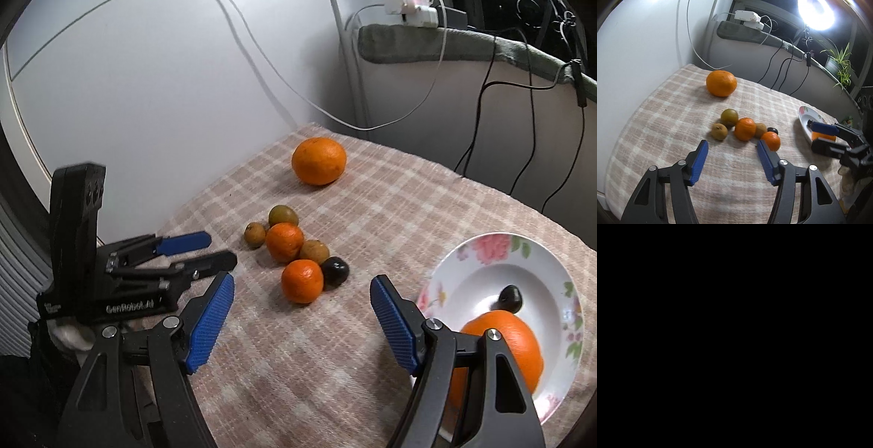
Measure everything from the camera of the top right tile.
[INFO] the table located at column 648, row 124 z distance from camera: 14.4 centimeters
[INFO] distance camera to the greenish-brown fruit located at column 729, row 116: 18.0 centimeters
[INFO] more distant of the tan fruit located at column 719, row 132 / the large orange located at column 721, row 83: The large orange
